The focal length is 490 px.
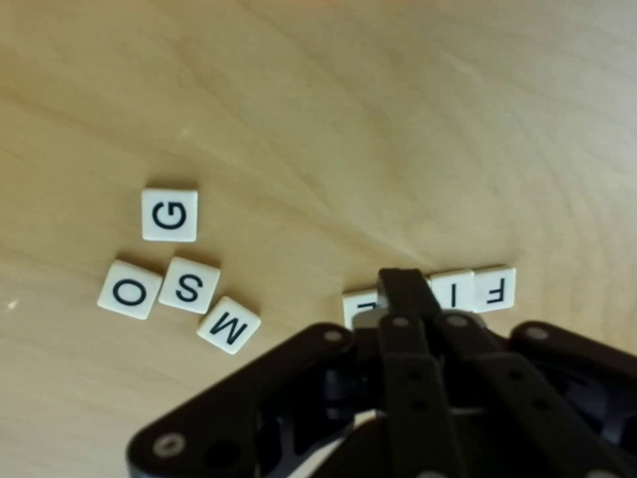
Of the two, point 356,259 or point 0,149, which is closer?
point 0,149

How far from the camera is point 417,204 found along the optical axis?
0.627 ft

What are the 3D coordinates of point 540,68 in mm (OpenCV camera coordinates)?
(82, -63, 181)

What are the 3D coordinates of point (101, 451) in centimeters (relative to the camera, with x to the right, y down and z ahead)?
(-9.1, 8.9, 20.4)

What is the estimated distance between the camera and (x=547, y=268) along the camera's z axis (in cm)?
21.3

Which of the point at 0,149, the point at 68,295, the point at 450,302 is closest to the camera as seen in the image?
the point at 0,149

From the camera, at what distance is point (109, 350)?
18.9 centimetres

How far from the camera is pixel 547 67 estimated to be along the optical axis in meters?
0.182

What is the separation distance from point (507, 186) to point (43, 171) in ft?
0.561

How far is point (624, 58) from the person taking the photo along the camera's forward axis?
18.6 centimetres

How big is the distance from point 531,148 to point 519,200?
2.1cm

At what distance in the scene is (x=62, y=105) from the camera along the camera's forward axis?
15.7cm

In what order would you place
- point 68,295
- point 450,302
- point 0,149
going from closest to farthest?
point 0,149 < point 68,295 < point 450,302

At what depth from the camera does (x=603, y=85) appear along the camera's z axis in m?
0.188

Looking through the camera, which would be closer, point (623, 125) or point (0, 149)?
point (0, 149)

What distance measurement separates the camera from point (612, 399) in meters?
0.104

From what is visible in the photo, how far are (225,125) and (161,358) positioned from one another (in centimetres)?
9.6

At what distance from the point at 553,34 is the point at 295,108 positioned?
98mm

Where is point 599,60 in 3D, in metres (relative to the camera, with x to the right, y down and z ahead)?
(0.106, -0.067, 0.184)

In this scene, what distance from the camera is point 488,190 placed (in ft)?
0.639

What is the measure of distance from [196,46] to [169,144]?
0.033m

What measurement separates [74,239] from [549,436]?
0.158m
